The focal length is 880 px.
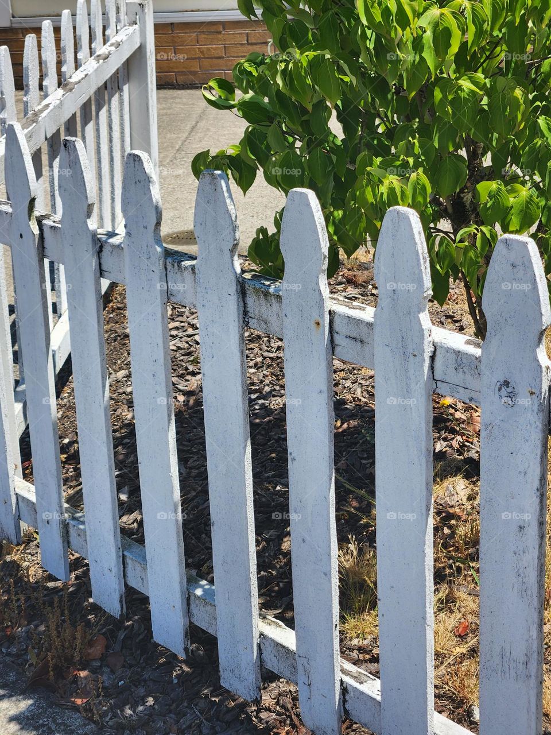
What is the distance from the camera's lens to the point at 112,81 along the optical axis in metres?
5.03

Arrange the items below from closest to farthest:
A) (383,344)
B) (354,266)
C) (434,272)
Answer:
(383,344) → (434,272) → (354,266)

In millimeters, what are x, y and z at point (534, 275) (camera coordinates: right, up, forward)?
(489, 173, 1664)

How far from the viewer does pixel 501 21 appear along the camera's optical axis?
218 cm

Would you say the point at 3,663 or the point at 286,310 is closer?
the point at 286,310

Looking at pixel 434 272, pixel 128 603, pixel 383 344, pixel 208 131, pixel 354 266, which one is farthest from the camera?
pixel 208 131

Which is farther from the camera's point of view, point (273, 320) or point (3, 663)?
point (3, 663)

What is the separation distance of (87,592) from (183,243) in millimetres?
3046

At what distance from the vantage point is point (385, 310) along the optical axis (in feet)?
6.29

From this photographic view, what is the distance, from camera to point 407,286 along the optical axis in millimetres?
1861

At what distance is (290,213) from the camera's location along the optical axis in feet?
6.63

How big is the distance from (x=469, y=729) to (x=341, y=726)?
0.37 m

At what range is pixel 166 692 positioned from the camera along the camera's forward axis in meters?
2.69

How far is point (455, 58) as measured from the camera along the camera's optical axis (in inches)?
94.3

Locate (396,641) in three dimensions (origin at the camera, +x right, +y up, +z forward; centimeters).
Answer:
(29, -66, 213)

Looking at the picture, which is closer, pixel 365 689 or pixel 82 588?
pixel 365 689

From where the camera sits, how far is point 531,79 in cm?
273

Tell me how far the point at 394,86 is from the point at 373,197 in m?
0.76

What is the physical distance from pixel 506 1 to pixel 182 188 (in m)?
4.84

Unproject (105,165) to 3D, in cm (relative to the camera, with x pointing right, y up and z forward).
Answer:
(-94, 112, 487)

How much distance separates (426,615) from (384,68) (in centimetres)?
132

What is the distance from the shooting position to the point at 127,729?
2.58 m

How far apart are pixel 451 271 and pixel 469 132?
2.09 feet
